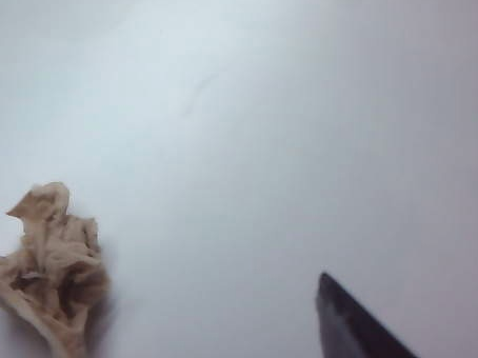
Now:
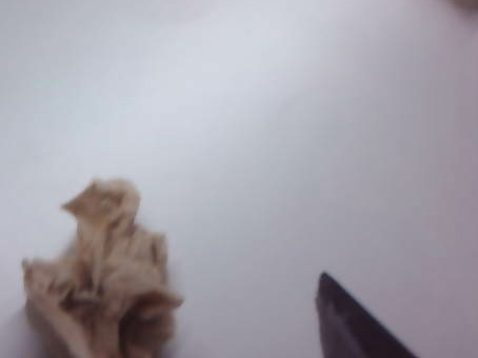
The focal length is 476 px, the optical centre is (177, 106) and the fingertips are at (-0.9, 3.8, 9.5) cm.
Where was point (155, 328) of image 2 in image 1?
[89, 288]
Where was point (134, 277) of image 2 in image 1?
[64, 254]
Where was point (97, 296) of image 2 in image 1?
[42, 273]
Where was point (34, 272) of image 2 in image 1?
out of view
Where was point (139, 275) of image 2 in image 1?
[68, 252]
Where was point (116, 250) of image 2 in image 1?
[52, 237]
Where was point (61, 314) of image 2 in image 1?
[12, 291]
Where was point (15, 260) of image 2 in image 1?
out of view
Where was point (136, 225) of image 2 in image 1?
[69, 216]
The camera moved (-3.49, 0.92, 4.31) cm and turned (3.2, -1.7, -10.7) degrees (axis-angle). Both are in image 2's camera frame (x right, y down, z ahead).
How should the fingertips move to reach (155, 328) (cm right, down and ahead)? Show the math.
Same point in image 1: (89, 288)
Lens distortion: small
With the camera's turn undone = (89, 288) rotated by (-3.2, 1.7, 10.7) degrees = (66, 299)
Disparity in x = 66 - 155 = -89 px
Pixels from centre = 66 - 177 = -111 px
Depth = (focal length * move right - pixels from centre * move ahead) / disparity = (476 * (-3.49) - (-111) * 4.31) / (-89) = (-1661.24 - (-478.41)) / (-89) = -1182.83 / (-89) = 13.3 cm
Right of the camera = (x - centre x) * depth / focal length = (155 - 177) * 13.3 / 476 = -0.6 cm
Down from the camera = (y - centre y) * depth / focal length = (328 - 106) * 13.3 / 476 = 6.2 cm
From the fingertips = (right, down, depth) - fingertips = (-0.6, 6.2, 13.3) - (-0.9, 3.8, 9.5) = (0.3, 2.4, 3.8) cm
Would the fingertips close on that exact spot? no
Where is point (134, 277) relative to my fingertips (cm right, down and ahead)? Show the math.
Same point in image 1: (64, 254)
Lens distortion: small
With the camera's turn undone = (64, 254) rotated by (-3.2, 1.7, 10.7) degrees = (49, 260)
Disparity in x = 49 - 134 = -85 px
Pixels from centre = 49 - 177 = -128 px
Depth = (focal length * move right - pixels from centre * move ahead) / disparity = (476 * (-3.49) - (-128) * 4.31) / (-85) = (-1661.24 - (-551.68)) / (-85) = -1109.56 / (-85) = 13.1 cm
Right of the camera = (x - centre x) * depth / focal length = (134 - 177) * 13.1 / 476 = -1.2 cm
Down from the camera = (y - centre y) * depth / focal length = (277 - 106) * 13.1 / 476 = 4.7 cm
From the fingertips = (right, down, depth) - fingertips = (-1.2, 4.7, 13.1) - (-0.9, 3.8, 9.5) = (-0.3, 0.9, 3.6) cm
Would the fingertips close on that exact spot? no
